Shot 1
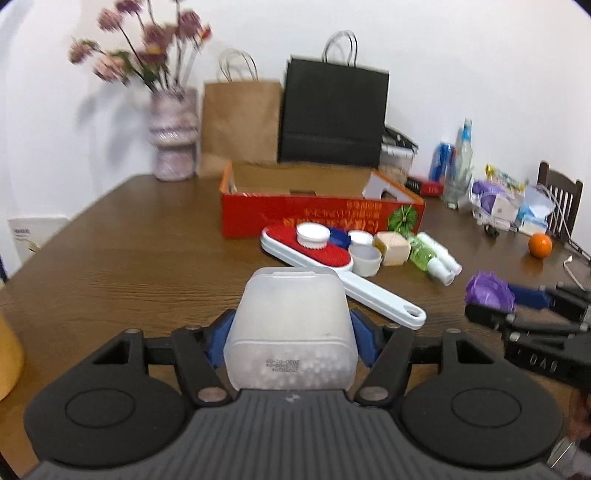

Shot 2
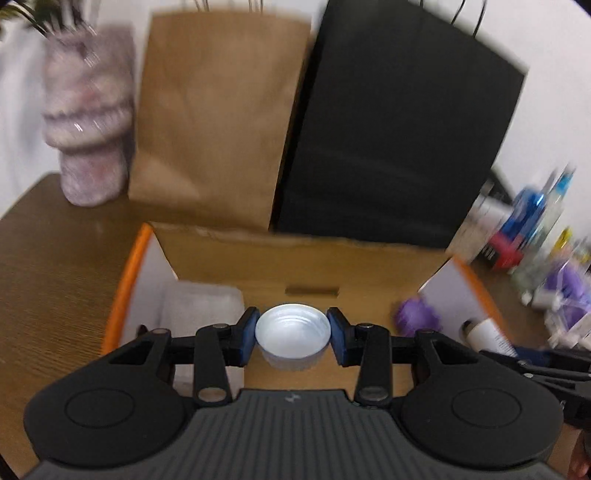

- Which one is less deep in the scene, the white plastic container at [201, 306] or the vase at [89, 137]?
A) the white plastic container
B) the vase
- A
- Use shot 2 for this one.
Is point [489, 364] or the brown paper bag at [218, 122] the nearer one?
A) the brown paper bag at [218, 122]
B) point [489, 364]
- B
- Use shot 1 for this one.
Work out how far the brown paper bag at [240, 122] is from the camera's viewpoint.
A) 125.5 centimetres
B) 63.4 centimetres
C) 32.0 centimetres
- B
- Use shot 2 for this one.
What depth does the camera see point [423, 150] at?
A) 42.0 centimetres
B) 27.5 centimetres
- B
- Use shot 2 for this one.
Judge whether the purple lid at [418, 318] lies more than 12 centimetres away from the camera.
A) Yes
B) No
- A
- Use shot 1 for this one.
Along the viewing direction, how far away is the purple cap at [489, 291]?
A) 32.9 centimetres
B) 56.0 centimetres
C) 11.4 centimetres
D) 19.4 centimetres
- D
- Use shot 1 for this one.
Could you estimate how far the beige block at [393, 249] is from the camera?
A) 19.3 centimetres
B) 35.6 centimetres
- B
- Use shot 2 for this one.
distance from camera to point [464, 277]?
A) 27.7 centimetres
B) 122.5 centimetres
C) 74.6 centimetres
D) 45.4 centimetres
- A
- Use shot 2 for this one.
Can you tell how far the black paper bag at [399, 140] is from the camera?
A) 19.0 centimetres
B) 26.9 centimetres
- B
